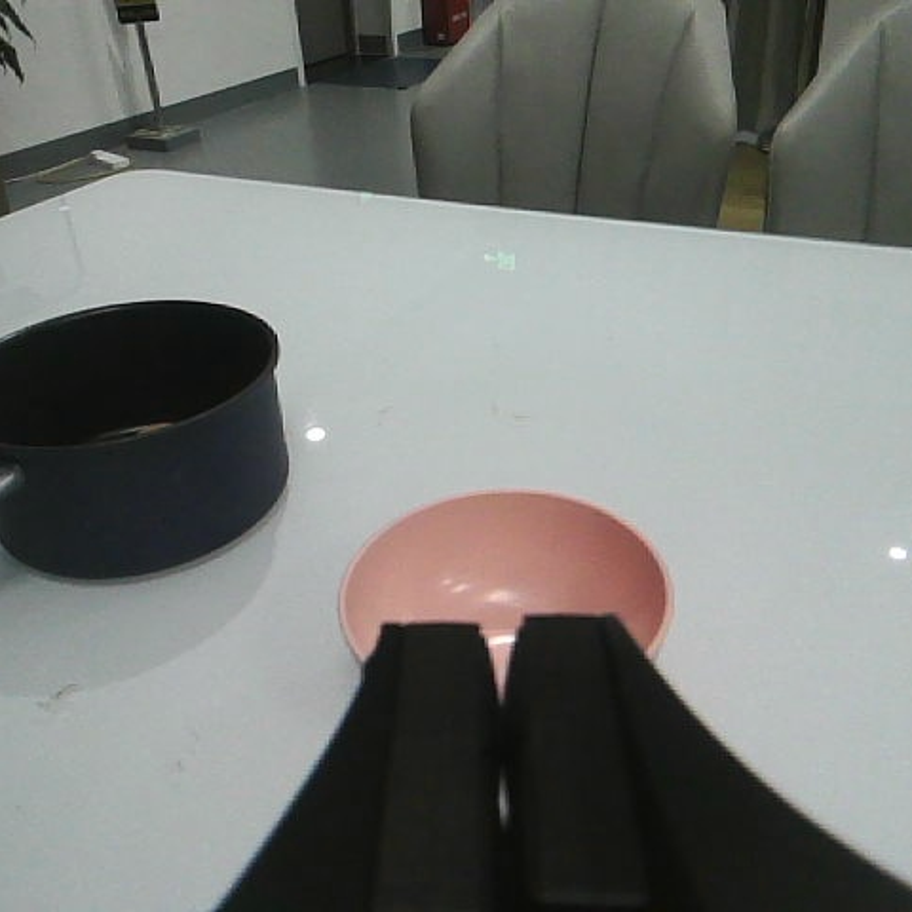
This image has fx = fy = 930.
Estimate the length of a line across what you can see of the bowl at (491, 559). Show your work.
Actual span ≈ 13.2 cm
Opposite edges: (341, 613), (657, 557)
Span in pixels = sqrt((657 - 341)^2 + (613 - 557)^2) = 321 px
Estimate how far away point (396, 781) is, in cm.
8.2
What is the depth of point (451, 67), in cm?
138.6
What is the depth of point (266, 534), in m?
0.507
